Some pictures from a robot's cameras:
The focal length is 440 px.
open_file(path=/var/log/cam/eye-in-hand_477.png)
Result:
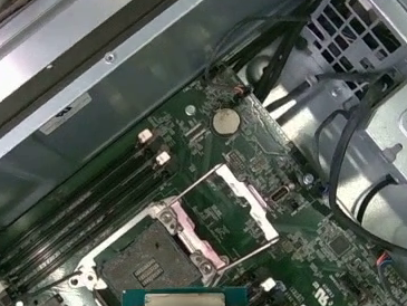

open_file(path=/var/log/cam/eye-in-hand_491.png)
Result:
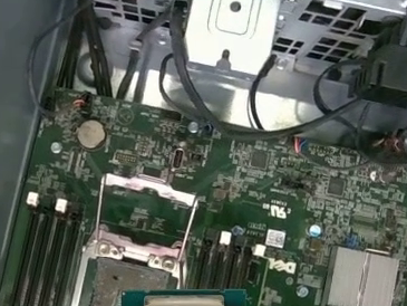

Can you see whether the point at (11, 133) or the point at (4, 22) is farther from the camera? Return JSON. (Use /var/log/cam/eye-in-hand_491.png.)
{"answer": "point at (11, 133)"}
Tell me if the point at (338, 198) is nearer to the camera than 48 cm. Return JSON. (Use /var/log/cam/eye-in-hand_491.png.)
{"answer": true}
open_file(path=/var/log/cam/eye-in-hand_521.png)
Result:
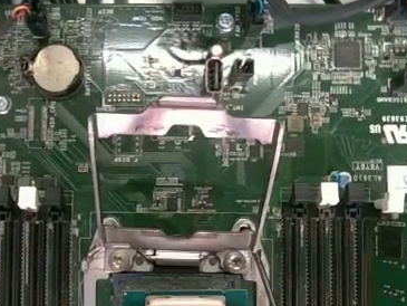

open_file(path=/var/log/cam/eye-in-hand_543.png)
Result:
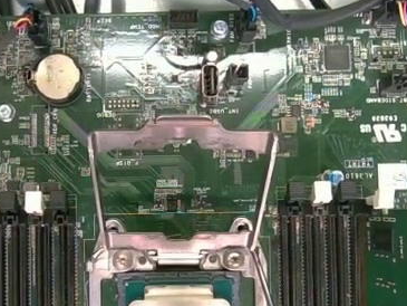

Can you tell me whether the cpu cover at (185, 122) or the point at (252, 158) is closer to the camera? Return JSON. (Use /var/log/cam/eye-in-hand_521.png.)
{"answer": "cpu cover at (185, 122)"}
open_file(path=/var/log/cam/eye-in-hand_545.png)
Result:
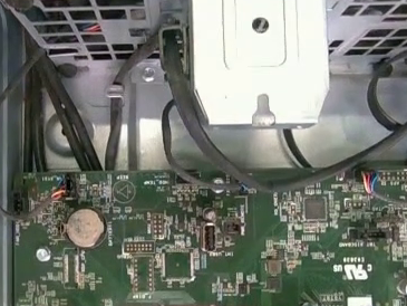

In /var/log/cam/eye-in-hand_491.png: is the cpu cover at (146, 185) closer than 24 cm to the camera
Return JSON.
{"answer": false}
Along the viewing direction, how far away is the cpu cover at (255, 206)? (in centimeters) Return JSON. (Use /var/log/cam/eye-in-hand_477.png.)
{"answer_cm": 28.0}
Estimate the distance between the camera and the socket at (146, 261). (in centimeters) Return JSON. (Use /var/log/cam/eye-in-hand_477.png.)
{"answer_cm": 31.3}
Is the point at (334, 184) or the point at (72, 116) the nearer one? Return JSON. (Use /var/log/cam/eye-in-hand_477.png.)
{"answer": "point at (72, 116)"}
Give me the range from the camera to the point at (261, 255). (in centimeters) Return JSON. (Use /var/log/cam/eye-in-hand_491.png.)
{"answer_cm": 29.3}
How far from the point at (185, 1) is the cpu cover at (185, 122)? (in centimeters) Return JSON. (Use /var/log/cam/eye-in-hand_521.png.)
{"answer_cm": 8.9}
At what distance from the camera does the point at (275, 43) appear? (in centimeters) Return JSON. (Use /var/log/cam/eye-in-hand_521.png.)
{"answer_cm": 19.5}
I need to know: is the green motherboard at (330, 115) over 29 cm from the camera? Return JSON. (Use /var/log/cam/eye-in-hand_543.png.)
{"answer": false}
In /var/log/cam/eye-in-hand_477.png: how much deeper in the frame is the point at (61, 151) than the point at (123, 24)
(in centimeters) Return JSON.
{"answer_cm": 7.8}
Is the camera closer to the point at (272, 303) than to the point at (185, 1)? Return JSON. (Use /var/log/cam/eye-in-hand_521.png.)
{"answer": true}
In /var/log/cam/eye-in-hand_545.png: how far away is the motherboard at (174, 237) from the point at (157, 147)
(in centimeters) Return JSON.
{"answer_cm": 5.3}
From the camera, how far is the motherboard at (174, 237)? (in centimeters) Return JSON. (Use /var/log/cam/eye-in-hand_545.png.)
{"answer_cm": 23.4}
